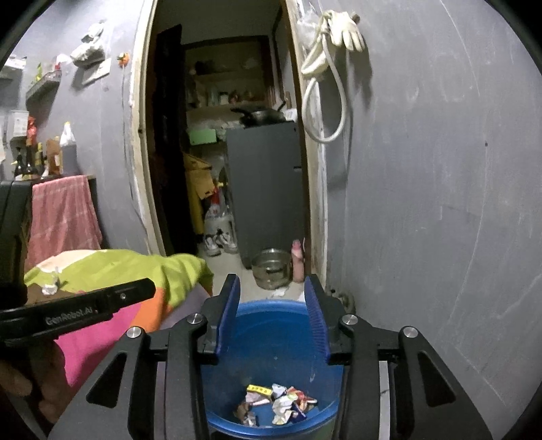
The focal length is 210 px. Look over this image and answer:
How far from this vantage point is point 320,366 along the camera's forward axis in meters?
0.337

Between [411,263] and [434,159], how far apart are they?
28.5 cm

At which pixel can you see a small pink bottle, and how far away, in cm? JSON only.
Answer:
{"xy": [297, 260], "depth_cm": 108.2}

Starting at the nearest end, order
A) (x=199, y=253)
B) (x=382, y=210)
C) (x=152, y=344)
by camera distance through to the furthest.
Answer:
(x=152, y=344) → (x=382, y=210) → (x=199, y=253)

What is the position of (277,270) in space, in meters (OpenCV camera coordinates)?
(0.045, 0.232, 1.054)

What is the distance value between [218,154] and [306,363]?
1800mm

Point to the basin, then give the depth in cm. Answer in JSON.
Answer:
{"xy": [271, 310], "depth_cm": 36.9}

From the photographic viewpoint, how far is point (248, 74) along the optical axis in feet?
5.515

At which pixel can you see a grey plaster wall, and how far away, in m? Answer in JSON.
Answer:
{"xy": [440, 202], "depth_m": 0.348}

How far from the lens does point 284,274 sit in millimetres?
1082

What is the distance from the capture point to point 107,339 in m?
0.157

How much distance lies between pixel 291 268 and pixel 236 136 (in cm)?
78.2

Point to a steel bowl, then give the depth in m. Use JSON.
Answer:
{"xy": [271, 267], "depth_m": 1.078}

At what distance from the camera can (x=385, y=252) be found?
0.591 m

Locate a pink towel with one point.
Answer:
(62,216)

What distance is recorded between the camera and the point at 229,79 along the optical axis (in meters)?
1.681

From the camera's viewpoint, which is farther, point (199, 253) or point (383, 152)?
point (199, 253)

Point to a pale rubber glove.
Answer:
[345,30]

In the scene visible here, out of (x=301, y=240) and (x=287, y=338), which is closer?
(x=287, y=338)

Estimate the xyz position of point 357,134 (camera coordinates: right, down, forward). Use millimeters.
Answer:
(320, -328, 649)

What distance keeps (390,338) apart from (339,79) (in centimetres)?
76.3

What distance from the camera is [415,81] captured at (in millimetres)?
313

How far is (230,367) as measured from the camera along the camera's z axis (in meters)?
0.357
